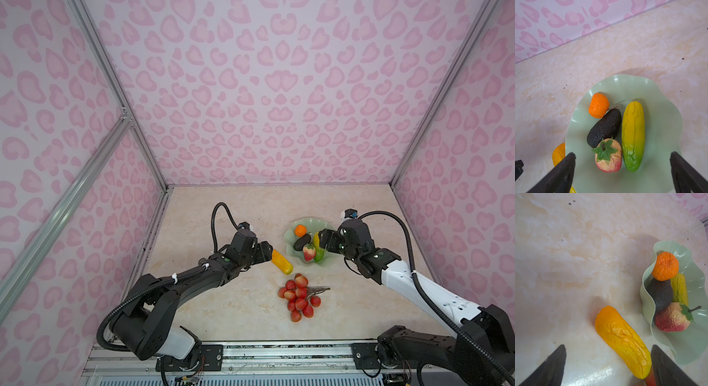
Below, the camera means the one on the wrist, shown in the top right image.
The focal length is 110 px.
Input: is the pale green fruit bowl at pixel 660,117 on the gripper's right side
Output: yes
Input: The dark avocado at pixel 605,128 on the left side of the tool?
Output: yes
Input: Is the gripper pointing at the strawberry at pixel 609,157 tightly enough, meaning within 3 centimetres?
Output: no
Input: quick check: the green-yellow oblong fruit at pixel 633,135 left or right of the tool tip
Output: right
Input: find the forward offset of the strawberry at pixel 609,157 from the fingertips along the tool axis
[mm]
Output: 56
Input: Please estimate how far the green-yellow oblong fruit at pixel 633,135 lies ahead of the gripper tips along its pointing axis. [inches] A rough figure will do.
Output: 3
